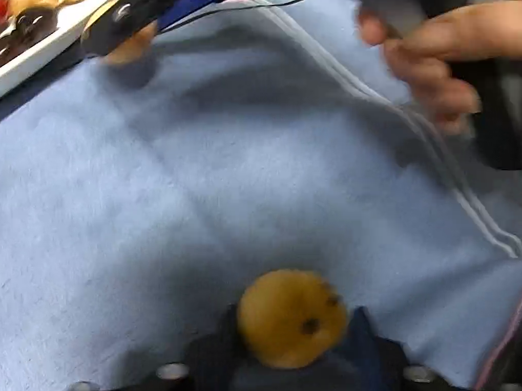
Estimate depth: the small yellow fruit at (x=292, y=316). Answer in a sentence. From where the picture was taken, the small yellow fruit at (x=292, y=316) is about 10.3 cm away.
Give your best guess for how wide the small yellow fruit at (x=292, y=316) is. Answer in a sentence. A gripper closing on the small yellow fruit at (x=292, y=316) needs an opening of about 3.7 cm.
